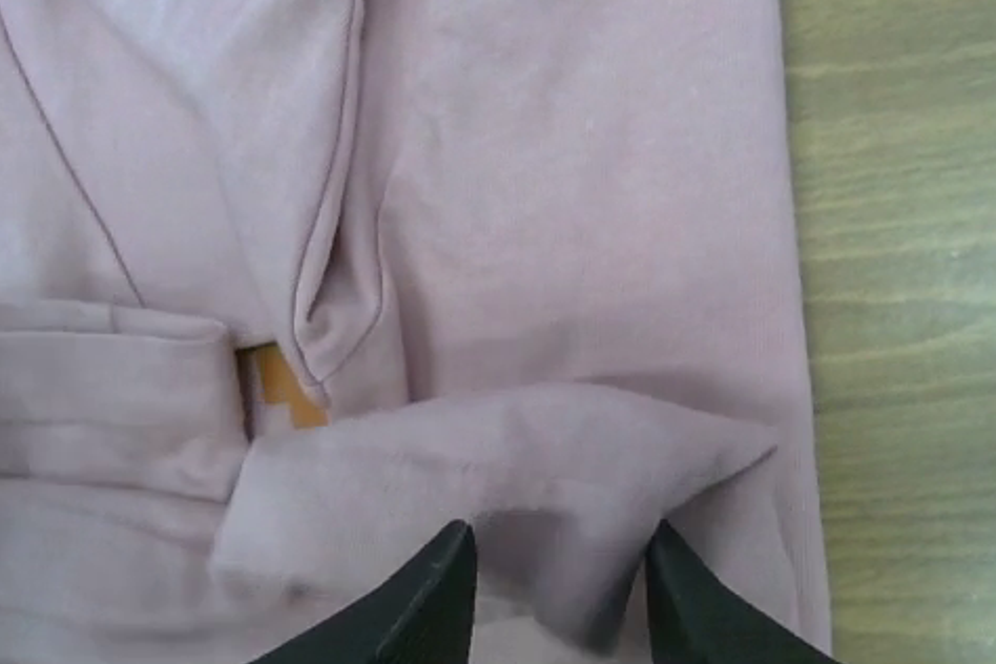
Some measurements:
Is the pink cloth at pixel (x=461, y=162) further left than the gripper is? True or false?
True
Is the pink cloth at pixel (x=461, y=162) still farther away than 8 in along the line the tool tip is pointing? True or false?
False
